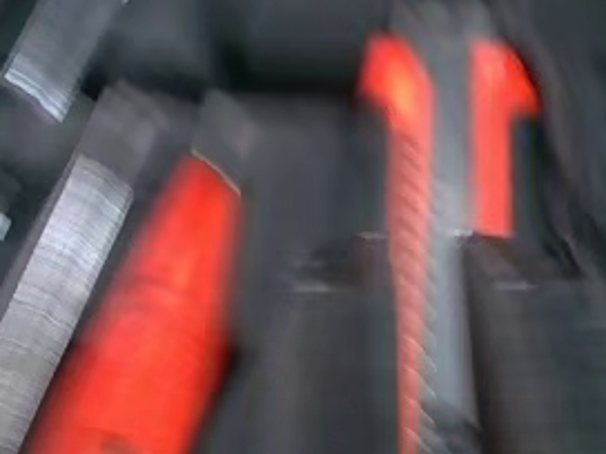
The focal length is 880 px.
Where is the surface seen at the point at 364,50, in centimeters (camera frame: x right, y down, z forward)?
(1.2, -3.6, 18.0)

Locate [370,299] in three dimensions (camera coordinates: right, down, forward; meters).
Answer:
(0.006, 0.006, 0.078)

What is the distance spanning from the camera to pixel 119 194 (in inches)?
6.19

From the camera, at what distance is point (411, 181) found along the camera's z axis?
5.79 inches

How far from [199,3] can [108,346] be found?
3.35 inches

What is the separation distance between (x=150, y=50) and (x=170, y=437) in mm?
86

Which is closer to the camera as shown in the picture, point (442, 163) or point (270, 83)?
point (442, 163)

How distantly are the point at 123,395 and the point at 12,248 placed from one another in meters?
0.04

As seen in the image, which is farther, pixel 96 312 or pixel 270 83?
pixel 270 83

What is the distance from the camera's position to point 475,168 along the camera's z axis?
5.89 inches

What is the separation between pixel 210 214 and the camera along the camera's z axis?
0.493ft

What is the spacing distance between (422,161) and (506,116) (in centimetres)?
1.9

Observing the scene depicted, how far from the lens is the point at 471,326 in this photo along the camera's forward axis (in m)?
0.08

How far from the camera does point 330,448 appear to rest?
64 millimetres

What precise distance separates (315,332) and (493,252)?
0.088 feet

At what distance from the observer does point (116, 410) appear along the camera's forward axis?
5.04 inches

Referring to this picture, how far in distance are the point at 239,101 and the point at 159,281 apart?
0.180 feet

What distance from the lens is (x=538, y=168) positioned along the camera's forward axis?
150 mm

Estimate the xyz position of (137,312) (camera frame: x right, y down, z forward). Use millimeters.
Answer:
(-26, 13, 139)

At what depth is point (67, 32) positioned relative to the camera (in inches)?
7.56

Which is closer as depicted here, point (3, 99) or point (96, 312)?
point (96, 312)
